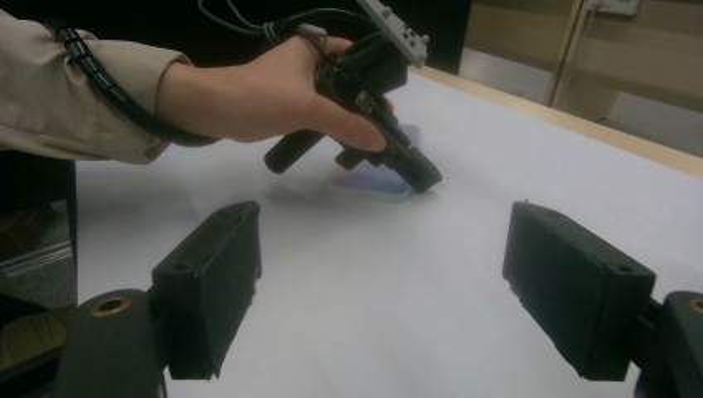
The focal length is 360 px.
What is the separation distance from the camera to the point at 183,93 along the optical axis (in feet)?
0.76

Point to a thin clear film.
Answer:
(373, 178)

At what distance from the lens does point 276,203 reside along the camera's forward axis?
32.6 cm

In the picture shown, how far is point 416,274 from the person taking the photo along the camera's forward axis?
253 millimetres

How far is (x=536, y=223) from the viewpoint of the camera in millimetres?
89

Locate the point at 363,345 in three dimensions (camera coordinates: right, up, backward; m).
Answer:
(0.007, -0.085, -0.210)

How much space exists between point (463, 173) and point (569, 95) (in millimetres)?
1572

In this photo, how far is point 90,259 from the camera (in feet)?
0.90

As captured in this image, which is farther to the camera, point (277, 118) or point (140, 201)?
point (140, 201)

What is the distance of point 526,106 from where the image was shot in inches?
20.70

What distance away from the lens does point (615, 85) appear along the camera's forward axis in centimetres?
142.7

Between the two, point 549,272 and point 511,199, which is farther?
point 511,199

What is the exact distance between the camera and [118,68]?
226 mm

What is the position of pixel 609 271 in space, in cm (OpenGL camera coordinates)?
(4.9, -1.4, -6.8)

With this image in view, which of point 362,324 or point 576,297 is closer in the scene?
point 576,297

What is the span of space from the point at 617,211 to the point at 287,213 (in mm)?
281

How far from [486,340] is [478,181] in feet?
0.57

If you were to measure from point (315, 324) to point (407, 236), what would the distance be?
0.338 ft
